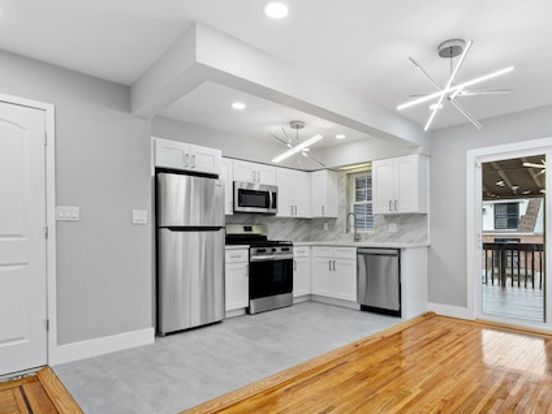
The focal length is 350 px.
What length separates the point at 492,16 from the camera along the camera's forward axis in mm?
2233

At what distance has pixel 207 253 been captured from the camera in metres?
4.08

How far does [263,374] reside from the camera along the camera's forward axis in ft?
8.61

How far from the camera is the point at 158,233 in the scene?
3.83 meters

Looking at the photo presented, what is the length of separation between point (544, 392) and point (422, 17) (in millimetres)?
2633

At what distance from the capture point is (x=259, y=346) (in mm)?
3246

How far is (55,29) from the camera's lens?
2662mm

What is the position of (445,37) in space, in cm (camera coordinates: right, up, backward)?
(122, 121, -248)

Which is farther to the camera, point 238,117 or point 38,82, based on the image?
point 238,117

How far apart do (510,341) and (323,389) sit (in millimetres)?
2206

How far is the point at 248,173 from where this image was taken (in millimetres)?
5129

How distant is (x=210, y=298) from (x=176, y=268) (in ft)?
1.77

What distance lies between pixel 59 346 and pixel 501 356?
148 inches

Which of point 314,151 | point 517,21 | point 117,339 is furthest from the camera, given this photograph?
point 314,151

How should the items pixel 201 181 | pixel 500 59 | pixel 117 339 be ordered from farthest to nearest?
pixel 201 181
pixel 117 339
pixel 500 59

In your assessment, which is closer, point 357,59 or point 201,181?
point 357,59

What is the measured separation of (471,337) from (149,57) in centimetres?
396

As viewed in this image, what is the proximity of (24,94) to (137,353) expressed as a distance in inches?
91.5

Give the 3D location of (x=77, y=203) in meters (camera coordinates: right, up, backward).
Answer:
(-1.69, 0.02, -3.21)

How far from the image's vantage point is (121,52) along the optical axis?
116 inches

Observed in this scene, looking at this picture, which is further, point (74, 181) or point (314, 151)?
point (314, 151)

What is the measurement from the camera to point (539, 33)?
7.83 ft

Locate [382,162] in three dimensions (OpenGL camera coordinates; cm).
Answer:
(152, 63, -492)
